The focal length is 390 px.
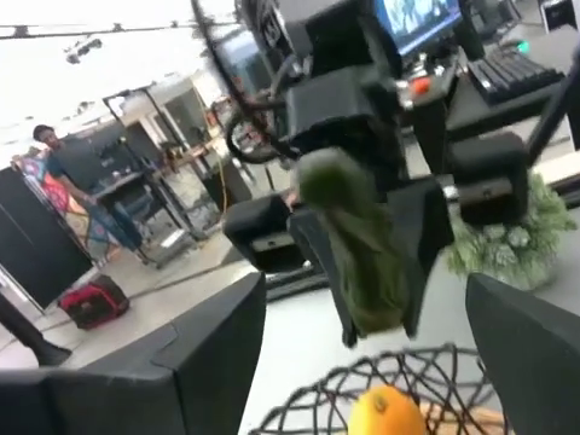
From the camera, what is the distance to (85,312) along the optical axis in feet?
11.990

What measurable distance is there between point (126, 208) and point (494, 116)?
3.962m

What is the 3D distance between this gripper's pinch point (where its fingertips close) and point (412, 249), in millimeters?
104

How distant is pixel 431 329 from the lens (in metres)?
0.448

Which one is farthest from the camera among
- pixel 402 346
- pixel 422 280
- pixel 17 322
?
pixel 17 322

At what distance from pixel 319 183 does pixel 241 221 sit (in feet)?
0.474

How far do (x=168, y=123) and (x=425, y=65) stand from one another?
439.2 centimetres

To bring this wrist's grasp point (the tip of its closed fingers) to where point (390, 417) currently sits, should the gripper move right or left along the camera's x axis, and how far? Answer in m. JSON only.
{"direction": "right", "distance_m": 0.048}

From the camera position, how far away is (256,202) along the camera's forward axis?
26.1cm

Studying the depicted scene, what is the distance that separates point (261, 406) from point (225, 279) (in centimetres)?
269.2

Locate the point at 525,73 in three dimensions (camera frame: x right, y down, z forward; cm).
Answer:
(52.3, -32.2, 81.7)

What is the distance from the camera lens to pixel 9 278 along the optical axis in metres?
4.194

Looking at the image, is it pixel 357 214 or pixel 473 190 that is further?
pixel 473 190

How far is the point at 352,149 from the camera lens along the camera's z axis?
0.748 ft

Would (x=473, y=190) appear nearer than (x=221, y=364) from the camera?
No

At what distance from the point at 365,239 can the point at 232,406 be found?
7.1 centimetres

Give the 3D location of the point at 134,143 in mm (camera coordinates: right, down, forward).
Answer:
(-1525, -738, 4067)

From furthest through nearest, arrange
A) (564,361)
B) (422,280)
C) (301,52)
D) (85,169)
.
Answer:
(85,169)
(301,52)
(422,280)
(564,361)

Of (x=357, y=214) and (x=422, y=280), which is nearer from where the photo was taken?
(x=357, y=214)

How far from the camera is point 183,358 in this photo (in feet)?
0.207

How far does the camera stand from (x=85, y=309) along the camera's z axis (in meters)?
3.645

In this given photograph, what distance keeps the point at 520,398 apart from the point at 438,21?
1.186 meters

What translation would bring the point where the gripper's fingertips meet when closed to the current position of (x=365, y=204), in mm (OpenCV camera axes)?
(2, -24, 16)

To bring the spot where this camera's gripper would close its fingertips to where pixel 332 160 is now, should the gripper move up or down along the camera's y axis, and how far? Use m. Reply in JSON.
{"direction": "up", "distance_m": 0.037}

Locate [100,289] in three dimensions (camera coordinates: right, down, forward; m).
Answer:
(-1.630, 0.627, 3.577)

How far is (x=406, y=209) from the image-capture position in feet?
0.691

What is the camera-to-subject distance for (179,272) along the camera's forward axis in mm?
3807
